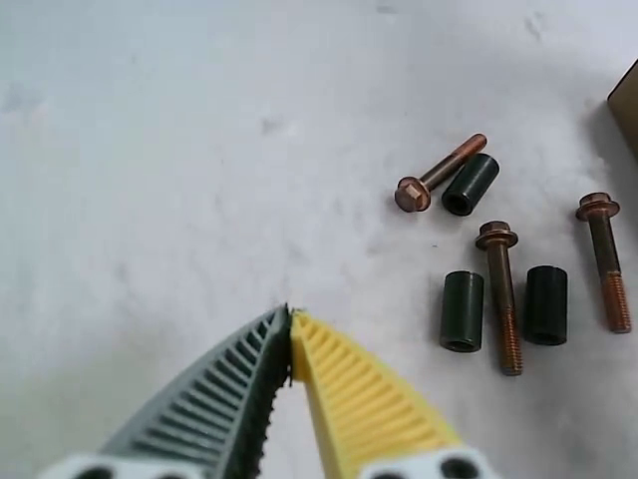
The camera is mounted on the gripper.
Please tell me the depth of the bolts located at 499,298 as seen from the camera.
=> 21.6 cm from the camera.
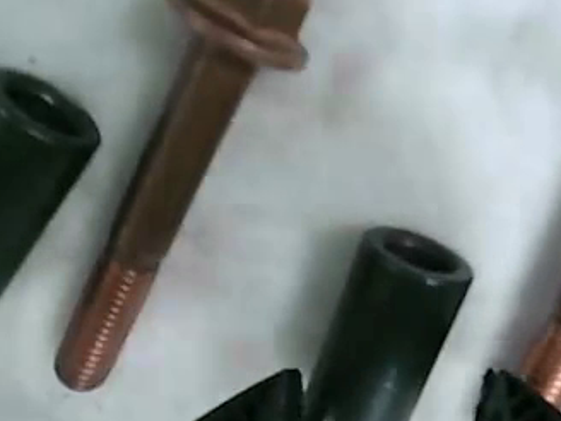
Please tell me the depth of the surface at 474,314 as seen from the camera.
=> 12.3 cm from the camera.
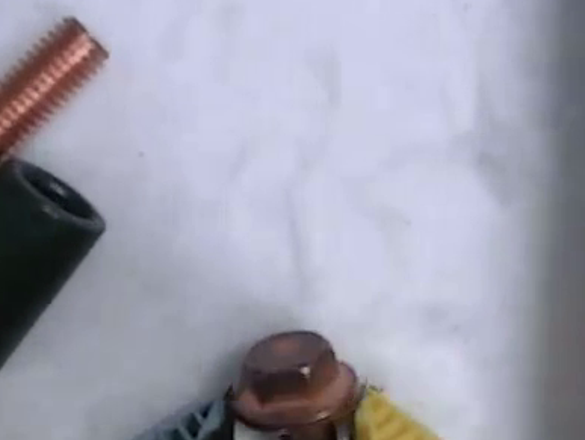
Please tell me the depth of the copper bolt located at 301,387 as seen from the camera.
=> 11.4 cm from the camera.
